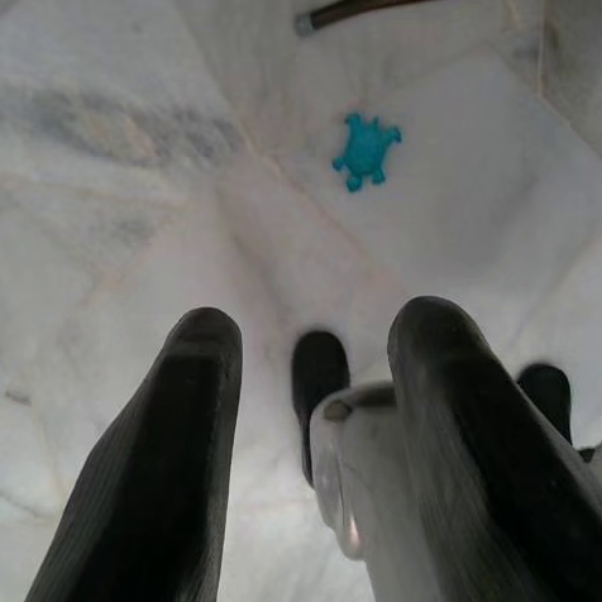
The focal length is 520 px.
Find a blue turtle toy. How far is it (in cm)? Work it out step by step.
Location: (366, 148)
Edges: (354, 191), (377, 118)
Size in the image = sqrt((377 - 354)^2 + (191 - 118)^2) = 77 px
Actual size: about 9.1 cm
Depth = focal length * actual size / size in the image = 520 * 9.1 / 77 = 61.5 cm
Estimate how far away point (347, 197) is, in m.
0.638
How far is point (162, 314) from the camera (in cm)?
64.4
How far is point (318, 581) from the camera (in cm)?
64.8
